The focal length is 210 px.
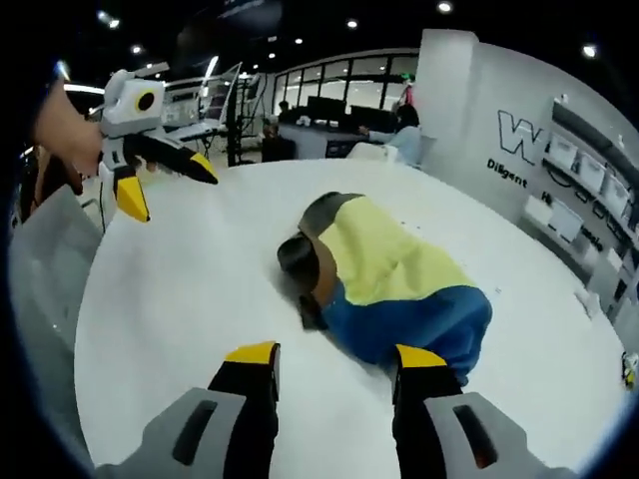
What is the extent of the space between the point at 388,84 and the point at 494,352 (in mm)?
4127

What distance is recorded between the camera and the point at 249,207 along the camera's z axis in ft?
1.250

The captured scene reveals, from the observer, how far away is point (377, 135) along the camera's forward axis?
207.0 centimetres

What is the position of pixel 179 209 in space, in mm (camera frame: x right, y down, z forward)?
(-309, -84, 344)

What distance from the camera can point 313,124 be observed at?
2434mm

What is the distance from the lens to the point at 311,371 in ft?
0.532

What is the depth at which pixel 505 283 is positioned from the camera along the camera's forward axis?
30.1cm

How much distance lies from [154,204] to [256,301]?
38.9cm

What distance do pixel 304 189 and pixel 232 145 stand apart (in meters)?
0.553

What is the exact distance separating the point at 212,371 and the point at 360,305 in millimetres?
164

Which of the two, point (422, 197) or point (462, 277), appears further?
point (422, 197)

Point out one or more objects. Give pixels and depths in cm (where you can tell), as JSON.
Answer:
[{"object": "grey mesh chair", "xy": [41, 289]}, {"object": "garment", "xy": [389, 284], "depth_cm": 22.5}]

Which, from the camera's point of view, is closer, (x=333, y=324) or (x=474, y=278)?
(x=333, y=324)

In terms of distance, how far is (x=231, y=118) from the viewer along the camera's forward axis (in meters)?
0.647

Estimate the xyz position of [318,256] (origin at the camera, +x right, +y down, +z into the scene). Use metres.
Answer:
(-0.015, 0.008, 0.236)

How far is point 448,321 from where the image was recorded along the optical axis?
0.146 m

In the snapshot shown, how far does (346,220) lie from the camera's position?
0.992 ft

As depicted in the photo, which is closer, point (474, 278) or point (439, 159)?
point (474, 278)
